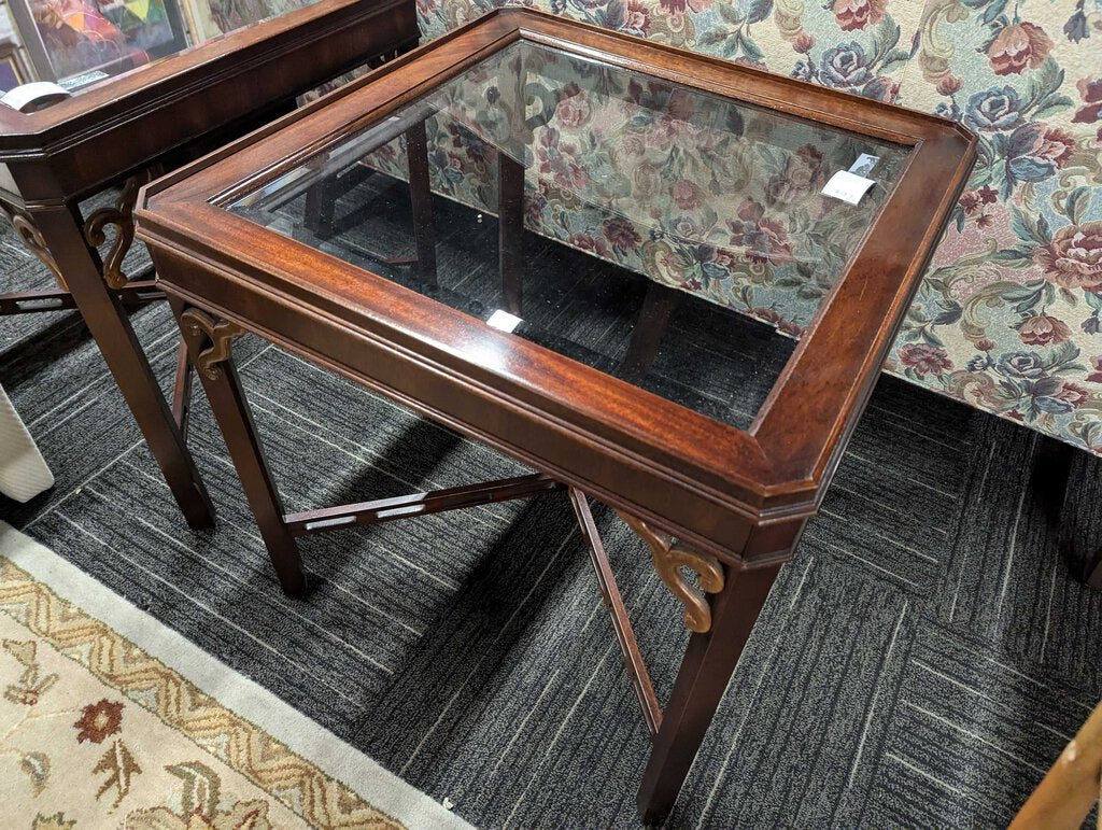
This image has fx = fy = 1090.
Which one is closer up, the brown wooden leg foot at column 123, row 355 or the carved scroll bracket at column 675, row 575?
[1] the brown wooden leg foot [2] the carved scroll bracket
[2]
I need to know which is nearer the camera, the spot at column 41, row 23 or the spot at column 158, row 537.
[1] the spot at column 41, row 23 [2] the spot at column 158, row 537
[1]
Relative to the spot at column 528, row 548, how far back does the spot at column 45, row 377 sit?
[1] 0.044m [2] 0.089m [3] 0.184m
[3]
